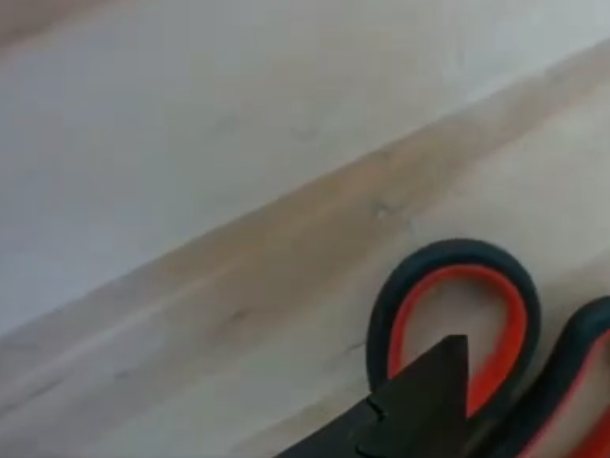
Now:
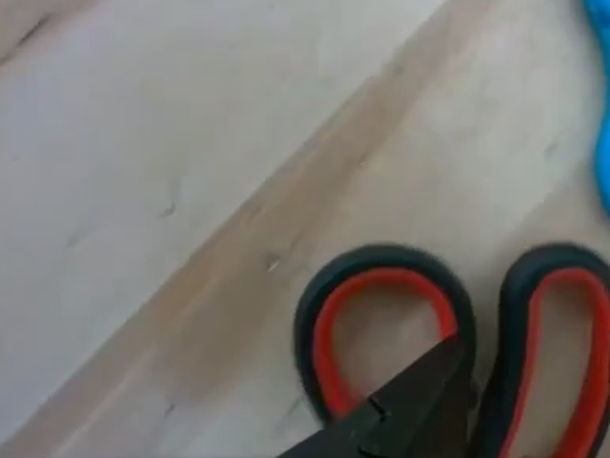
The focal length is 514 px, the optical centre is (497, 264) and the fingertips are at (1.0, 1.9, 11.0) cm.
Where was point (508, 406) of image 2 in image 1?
[543, 416]
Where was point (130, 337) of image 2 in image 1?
[226, 238]
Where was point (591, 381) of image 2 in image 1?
out of view
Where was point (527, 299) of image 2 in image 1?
[589, 342]
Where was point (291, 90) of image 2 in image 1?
[458, 64]
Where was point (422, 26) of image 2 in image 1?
[591, 47]
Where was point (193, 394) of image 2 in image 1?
[262, 310]
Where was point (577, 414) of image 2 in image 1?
[593, 439]
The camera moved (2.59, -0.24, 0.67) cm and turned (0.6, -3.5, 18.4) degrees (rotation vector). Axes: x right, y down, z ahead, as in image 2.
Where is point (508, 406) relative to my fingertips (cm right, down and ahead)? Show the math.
In image 1: (543, 416)
Lens distortion: small
Without the rotation = (543, 416) rotated by (-0.6, 3.5, -18.4) degrees = (622, 396)
Shift in x = 622 - 508 = 114 px
Pixels from centre = 622 - 497 = 125 px
Depth = (focal length · move right - pixels from centre · move ahead) / shift = (514 · 2.59 - 125 · 0.67) / 114 = (1331.26 - 83.75) / 114 = 1247.51 / 114 = 10.9 cm
Right of the camera = (x - centre x) · depth / focal length = (508 - 497) · 10.9 / 514 = 0.2 cm
Down from the camera = (y - centre y) · depth / focal length = (406 - 264) · 10.9 / 514 = 3.0 cm
Offset = (right, down, depth) - fingertips = (0.2, 3.0, 10.9) - (1.0, 1.9, 11.0) = (-0.8, 1.1, -0.1) cm
Is that point where the fingertips would close? maybe
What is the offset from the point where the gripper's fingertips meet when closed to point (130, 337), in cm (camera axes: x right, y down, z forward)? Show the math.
In image 1: (226, 238)
Lens distortion: small
Without the rotation = (226, 238) rotated by (-0.6, 3.5, -18.4) degrees = (271, 323)
Shift in x = 271 - 130 = 141 px
Pixels from centre = 271 - 497 = -226 px
Depth = (focal length · move right - pixels from centre · move ahead) / shift = (514 · 2.59 - (-226) · 0.67) / 141 = (1331.26 - (-151.42)) / 141 = 1482.68 / 141 = 10.5 cm
Right of the camera = (x - centre x) · depth / focal length = (130 - 497) · 10.5 / 514 = -7.5 cm
Down from the camera = (y - centre y) · depth / focal length = (337 - 264) · 10.5 / 514 = 1.5 cm
Offset = (right, down, depth) - fingertips = (-7.5, 1.5, 10.5) - (1.0, 1.9, 11.0) = (-8.5, -0.4, -0.5) cm
Is that point where the fingertips would close? no
